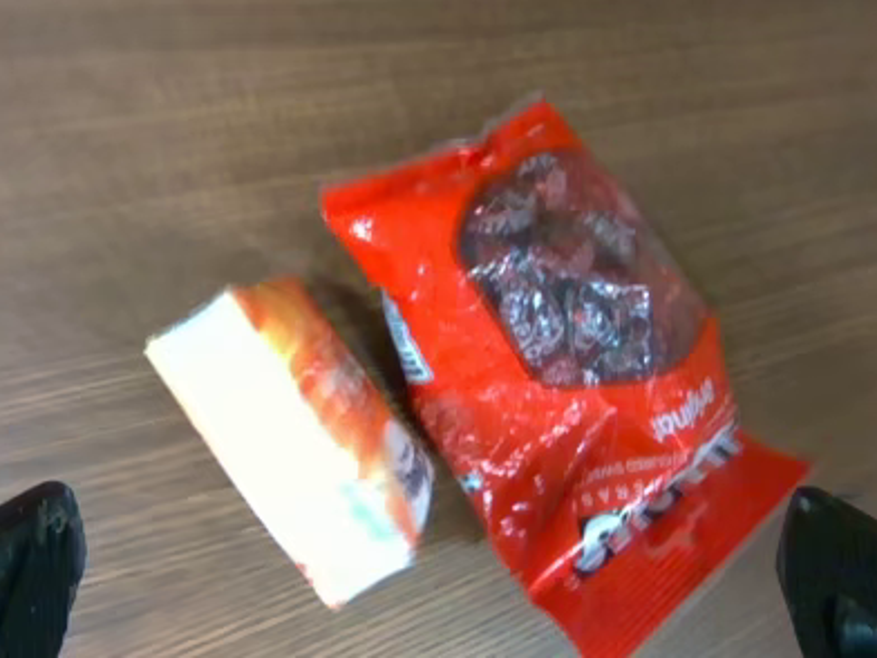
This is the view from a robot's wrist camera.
Q1. If I poke the left side of the orange-and-white packet at (327, 464), as seen in the image, does it move closer to the orange pack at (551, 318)?
A1. Yes

Q2. If the orange pack and the orange-and-white packet at (327, 464) were packed in a box in reverse order from how the photo shows them, which side would the orange-and-white packet at (327, 464) be on, right or left?
A2. Right

